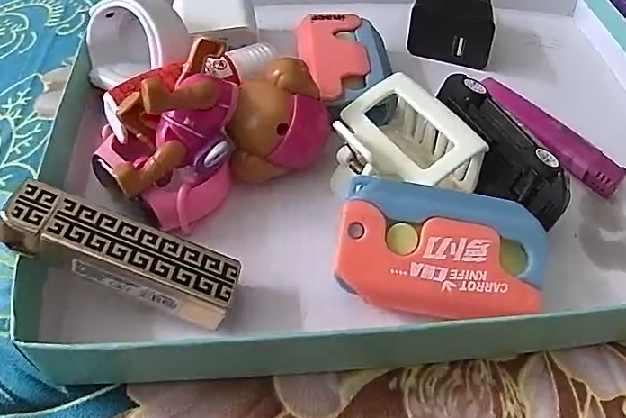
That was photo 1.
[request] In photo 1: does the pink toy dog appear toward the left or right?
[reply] Left.
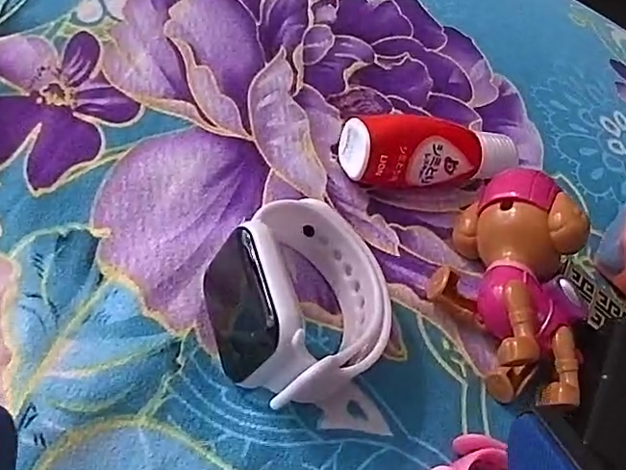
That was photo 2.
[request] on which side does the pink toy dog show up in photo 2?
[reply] Right.
